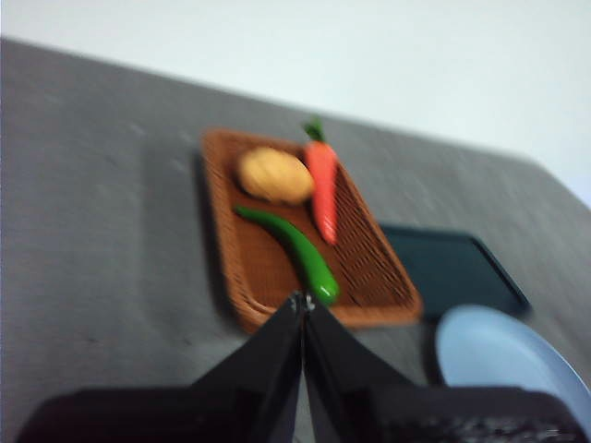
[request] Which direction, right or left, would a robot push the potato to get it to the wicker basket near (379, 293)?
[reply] Right
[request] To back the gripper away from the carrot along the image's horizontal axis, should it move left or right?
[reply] Left
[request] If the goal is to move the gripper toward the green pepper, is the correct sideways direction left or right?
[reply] Right
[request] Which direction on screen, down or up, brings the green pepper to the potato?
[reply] Up
